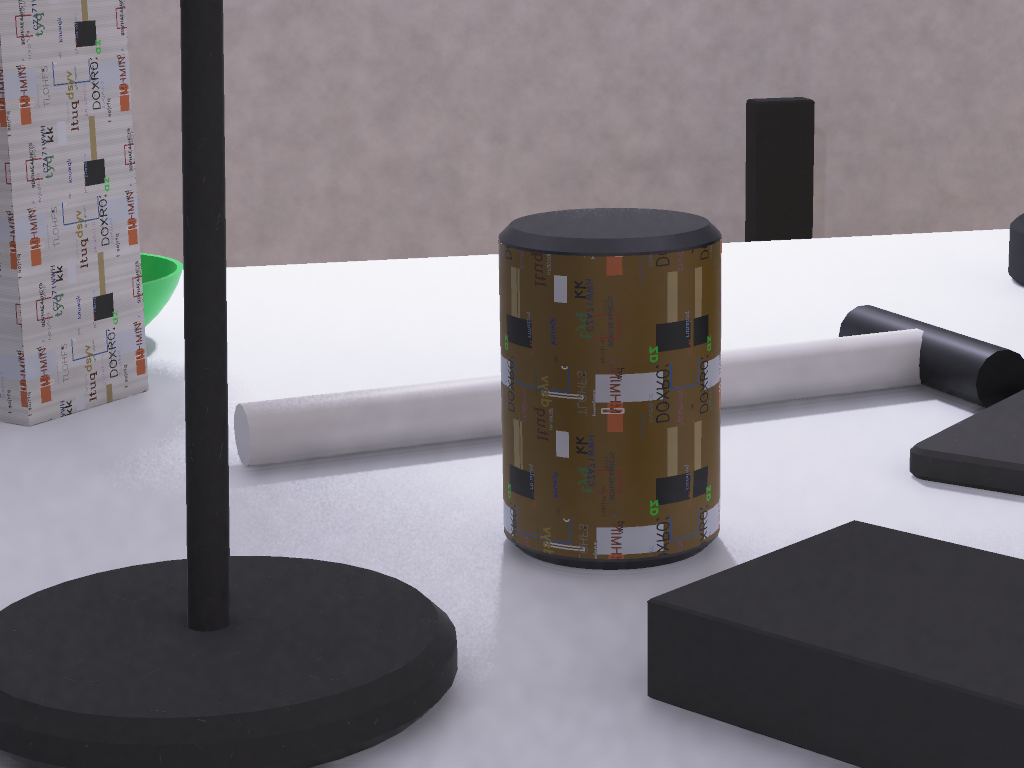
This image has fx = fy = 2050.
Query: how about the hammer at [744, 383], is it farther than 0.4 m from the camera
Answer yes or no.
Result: Yes.
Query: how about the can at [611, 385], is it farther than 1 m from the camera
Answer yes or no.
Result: No.
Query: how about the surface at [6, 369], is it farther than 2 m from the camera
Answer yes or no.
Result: No.
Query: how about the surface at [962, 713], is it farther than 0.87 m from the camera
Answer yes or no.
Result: No.
